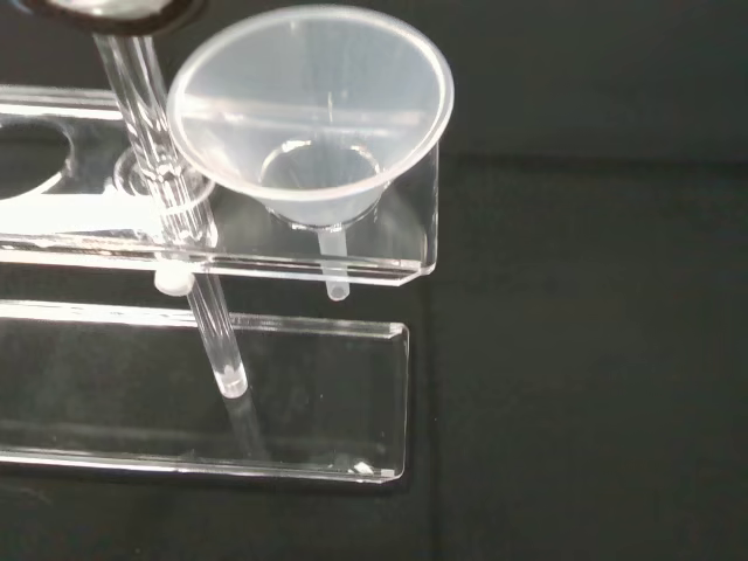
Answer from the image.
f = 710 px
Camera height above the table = 0.373 metres
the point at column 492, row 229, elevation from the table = 0.000 metres
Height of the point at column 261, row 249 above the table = 0.181 metres
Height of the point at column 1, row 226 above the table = 0.179 metres
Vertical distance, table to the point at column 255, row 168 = 0.193 metres
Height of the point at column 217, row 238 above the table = 0.180 metres
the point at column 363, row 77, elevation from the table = 0.204 metres
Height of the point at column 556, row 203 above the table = 0.000 metres
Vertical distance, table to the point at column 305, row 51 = 0.210 metres
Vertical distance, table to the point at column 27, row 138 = 0.174 metres
